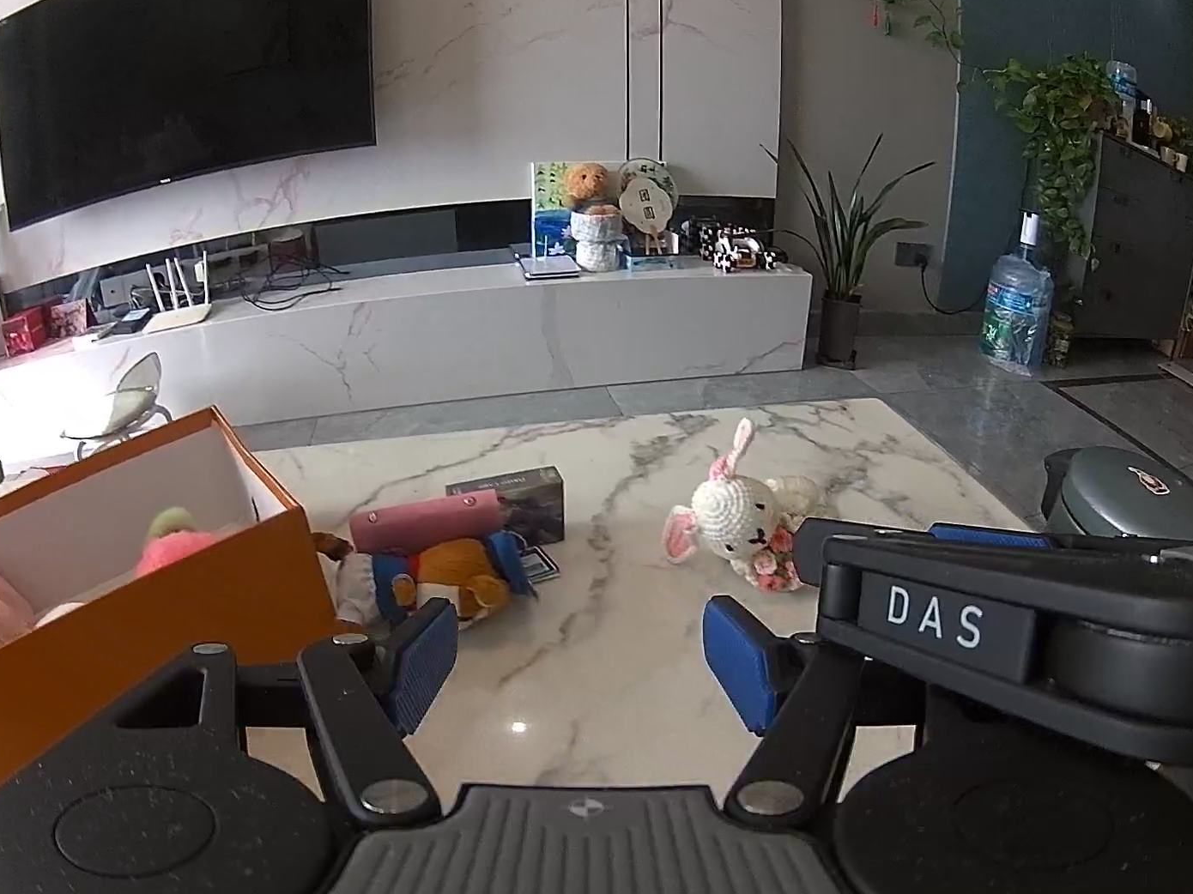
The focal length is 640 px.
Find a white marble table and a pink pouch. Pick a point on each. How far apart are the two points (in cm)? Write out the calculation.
White marble table: pixel (625, 658), depth ~ 40.0 cm
Pink pouch: pixel (423, 525), depth ~ 41.2 cm
Difference across the image ~ 15.7 cm
Depth difference = 41.2 - 40.0 = 1.2 cm
Total distance = sqrt(difference across the image**2 + depth difference**2) = sqrt(15.7**2 + 1.2**2) = 15.7 cm
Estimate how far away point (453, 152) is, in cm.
160.4
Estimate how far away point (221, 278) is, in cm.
156.3
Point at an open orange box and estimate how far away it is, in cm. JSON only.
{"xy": [136, 598], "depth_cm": 27.7}
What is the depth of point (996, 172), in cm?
193.5
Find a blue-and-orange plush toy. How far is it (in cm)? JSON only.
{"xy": [449, 576], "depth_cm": 38.6}
